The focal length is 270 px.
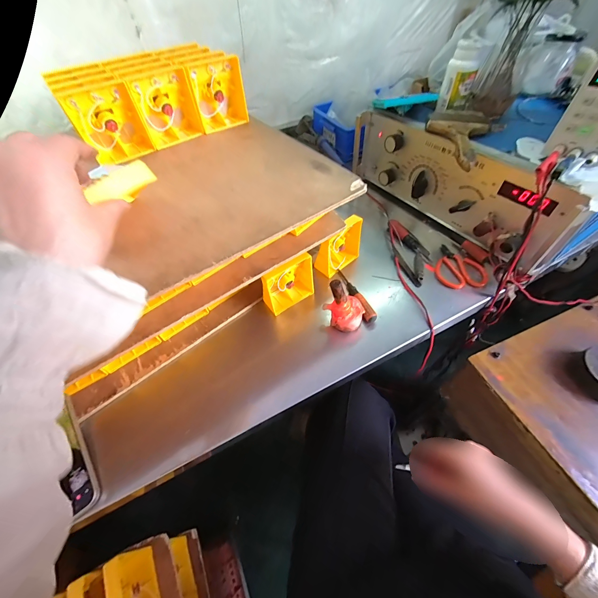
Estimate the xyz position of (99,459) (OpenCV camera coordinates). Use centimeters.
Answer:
(-27.7, 22.3, 37.3)

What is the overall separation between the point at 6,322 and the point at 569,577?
21.30 inches

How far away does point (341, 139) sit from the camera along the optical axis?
29.42 inches

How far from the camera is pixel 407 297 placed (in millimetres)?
455

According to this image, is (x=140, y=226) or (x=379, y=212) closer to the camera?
(x=140, y=226)

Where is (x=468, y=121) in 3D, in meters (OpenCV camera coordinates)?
(0.301, -0.316, 0.476)

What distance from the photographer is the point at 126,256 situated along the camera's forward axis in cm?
27.8

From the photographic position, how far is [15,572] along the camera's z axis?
0.501ft

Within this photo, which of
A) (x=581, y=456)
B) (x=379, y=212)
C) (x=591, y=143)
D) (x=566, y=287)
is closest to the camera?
(x=591, y=143)

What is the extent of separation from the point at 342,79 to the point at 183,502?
1.388 m

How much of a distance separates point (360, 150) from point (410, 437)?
846 millimetres

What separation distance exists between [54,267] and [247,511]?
105.7 centimetres

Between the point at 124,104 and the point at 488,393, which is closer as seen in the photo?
the point at 124,104

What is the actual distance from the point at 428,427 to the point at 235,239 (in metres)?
0.859

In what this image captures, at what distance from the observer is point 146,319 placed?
345 millimetres

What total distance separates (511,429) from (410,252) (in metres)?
0.352

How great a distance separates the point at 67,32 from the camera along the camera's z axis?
51.4 cm

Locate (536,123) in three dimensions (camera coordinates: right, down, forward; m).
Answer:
(0.437, -0.323, 0.493)

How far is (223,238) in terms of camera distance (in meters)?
0.289

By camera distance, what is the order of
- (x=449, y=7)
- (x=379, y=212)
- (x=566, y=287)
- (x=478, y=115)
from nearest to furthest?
(x=478, y=115) < (x=379, y=212) < (x=449, y=7) < (x=566, y=287)

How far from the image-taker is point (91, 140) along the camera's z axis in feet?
1.235

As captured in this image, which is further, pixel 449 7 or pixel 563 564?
pixel 449 7

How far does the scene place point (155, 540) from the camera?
1.425ft
